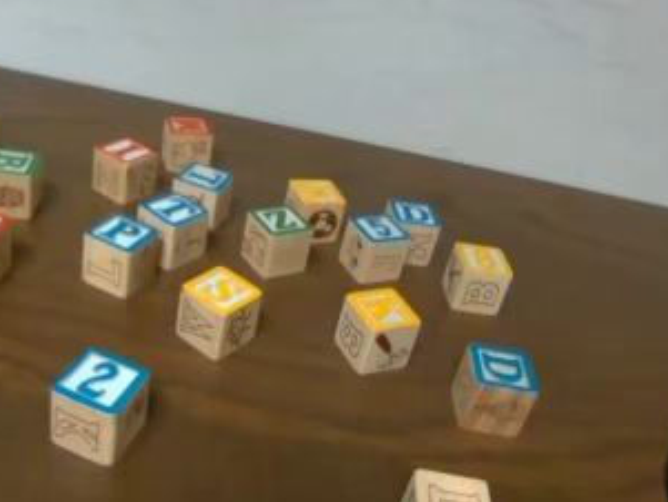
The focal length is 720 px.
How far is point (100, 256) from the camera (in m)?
0.374
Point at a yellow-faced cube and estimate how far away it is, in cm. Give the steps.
Pixel: (218, 314)
Opposite edges: (183, 289), (251, 334)
Apparent size = √((251 − 183)² + (334 − 289)²) = 82 px
Real size ≈ 4.3 cm
Depth = focal length × real size ÷ apparent size = 720 × 4.3 ÷ 82 = 37.8 cm
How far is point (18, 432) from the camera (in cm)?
29.9
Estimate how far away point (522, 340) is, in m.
0.424
